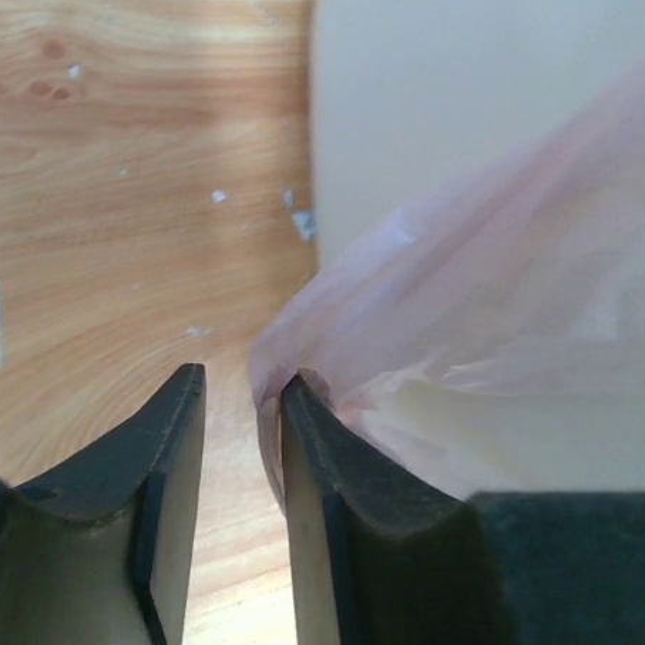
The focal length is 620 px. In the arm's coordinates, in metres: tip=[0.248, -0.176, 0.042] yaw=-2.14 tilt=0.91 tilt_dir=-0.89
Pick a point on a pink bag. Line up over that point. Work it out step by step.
Pink bag: at (617, 268)
Going straight down, the gripper lands at: (199, 368)
Gap right in the image ≈ 0.132 m
Gap up in the image ≈ 0.032 m
Image right, in the arm's axes = (cos(yaw), sin(yaw)) = (cos(-2.14), sin(-2.14)) = (-0.539, -0.842)
Image up, in the arm's axes = (-sin(yaw), cos(yaw)) = (0.842, -0.539)
Move = gap right × image right + gap up × image up = 0.132 × (-0.539, -0.842) + 0.032 × (0.842, -0.539) = (-0.044, -0.128) m
Target = tip + move = (0.248, -0.176) + (-0.044, -0.128) = (0.204, -0.304) m
Length of the move = √((-0.044)² + (-0.128)²) = 0.135 m
Lined up before moving (within 0.02 m)? 0.135 ≥ 0.02, so no
